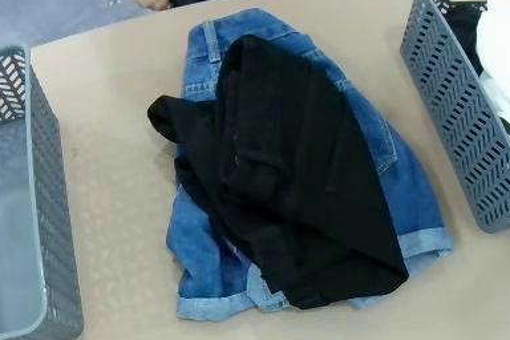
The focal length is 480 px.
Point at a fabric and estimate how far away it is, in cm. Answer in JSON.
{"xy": [221, 284], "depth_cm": 46.0}
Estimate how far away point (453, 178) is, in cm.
52.5
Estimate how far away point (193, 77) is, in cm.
52.5
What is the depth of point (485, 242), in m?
0.50
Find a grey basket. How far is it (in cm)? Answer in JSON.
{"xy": [504, 202], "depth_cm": 44.1}
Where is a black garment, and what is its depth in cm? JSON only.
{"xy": [274, 160], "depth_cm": 42.8}
